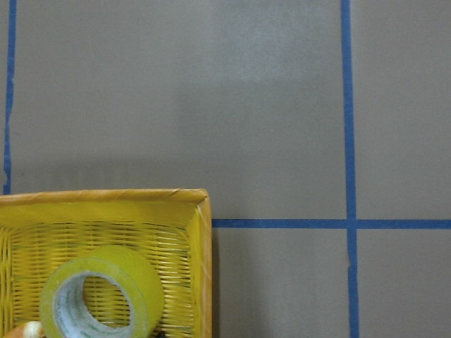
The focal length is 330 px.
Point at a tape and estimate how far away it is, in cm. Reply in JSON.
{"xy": [66, 318], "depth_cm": 33.7}
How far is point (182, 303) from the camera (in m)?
0.357
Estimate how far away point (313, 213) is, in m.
0.355
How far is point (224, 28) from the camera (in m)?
0.376
